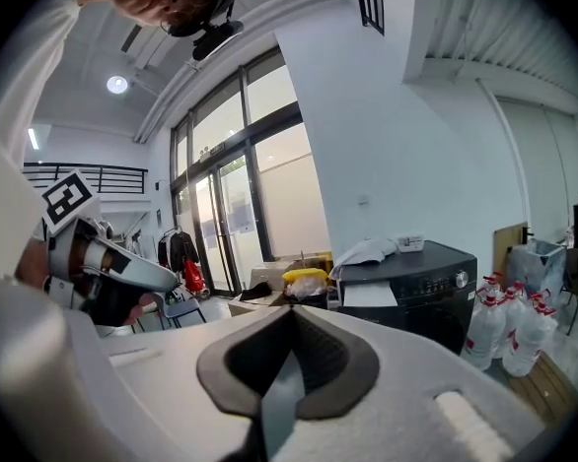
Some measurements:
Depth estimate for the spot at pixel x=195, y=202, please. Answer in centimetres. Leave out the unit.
263.0

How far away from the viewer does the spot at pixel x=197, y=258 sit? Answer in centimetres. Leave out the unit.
261.1

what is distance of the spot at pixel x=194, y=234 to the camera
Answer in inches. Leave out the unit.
103.6

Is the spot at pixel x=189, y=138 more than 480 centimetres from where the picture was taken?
No

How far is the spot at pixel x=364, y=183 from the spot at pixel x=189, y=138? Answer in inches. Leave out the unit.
137.6

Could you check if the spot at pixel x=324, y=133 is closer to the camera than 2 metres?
Yes

